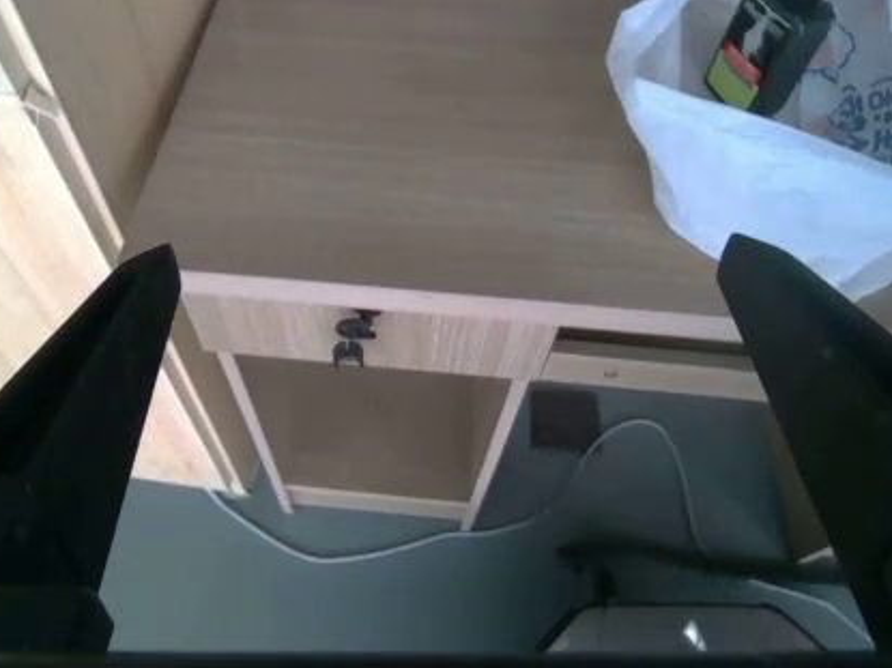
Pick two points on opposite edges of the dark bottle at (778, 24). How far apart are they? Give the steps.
Physical size ≈ 6.7 cm
Edge pixels: (739, 3), (820, 47)
Size in pixels = √((820 - 739)² + (47 - 3)²) = 92 px
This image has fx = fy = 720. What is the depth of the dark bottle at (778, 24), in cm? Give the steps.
Distance from the camera = focal length × physical size / size in pixels = 720 × 6.7 / 92 = 52.4 cm
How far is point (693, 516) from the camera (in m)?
1.104
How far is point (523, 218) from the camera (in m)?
0.524
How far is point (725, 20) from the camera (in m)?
0.592
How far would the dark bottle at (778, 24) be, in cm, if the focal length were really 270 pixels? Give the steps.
Distance from the camera = focal length × physical size / size in pixels = 270 × 6.7 / 92 = 19.7 cm
